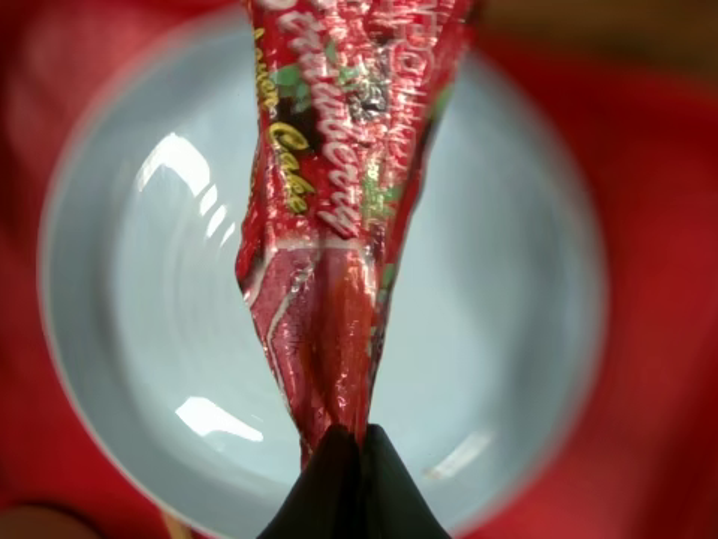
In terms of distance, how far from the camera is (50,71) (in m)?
0.166

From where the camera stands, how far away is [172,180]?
0.535 ft

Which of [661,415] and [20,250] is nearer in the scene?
[661,415]

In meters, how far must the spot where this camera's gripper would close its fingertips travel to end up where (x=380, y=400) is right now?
0.075

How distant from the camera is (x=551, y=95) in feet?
0.479

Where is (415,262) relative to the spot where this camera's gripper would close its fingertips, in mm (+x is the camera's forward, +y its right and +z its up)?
(63, 19, 37)

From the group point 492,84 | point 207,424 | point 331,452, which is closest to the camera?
point 331,452

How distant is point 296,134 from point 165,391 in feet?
0.424

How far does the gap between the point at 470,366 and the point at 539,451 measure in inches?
1.60

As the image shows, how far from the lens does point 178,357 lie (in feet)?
0.576

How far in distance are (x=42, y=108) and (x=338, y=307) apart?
14.9 centimetres

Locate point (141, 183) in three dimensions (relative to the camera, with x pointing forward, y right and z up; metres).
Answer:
(0.163, -0.073, 0.029)

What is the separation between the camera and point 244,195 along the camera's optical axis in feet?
0.530

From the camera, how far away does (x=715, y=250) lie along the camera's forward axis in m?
0.148

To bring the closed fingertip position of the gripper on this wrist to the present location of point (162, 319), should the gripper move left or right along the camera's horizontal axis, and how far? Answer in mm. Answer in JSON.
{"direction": "left", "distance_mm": 70}

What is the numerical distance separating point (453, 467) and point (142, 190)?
0.468 feet

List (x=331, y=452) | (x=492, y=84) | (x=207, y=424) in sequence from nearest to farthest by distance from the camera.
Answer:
(x=331, y=452) → (x=492, y=84) → (x=207, y=424)

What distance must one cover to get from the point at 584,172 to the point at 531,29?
46mm

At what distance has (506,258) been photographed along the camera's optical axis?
15.2 cm

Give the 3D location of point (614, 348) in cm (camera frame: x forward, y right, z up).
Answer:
(15.8, 8.3, -2.6)

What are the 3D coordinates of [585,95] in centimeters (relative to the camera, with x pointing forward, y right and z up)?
(14.5, 6.8, 5.2)

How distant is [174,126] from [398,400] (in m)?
0.118

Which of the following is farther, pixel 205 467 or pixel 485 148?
pixel 205 467

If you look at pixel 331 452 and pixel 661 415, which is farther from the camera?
pixel 661 415

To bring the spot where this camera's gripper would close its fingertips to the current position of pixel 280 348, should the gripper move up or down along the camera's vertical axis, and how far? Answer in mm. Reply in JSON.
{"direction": "up", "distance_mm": 20}

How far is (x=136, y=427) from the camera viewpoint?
176mm

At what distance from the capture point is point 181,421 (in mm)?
180
